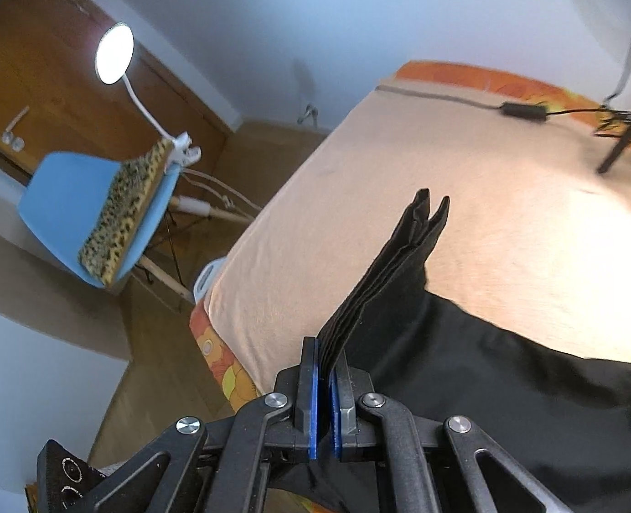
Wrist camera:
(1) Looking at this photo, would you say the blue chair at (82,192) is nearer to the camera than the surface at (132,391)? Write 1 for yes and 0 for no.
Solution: 1
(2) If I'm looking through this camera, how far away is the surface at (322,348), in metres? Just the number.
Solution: 0.11
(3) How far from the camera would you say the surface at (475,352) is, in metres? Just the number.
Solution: 0.19
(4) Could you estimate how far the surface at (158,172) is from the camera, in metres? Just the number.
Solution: 0.56
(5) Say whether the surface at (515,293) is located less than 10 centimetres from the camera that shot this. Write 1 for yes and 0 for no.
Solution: 0
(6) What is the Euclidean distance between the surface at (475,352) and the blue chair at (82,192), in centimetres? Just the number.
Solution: 102
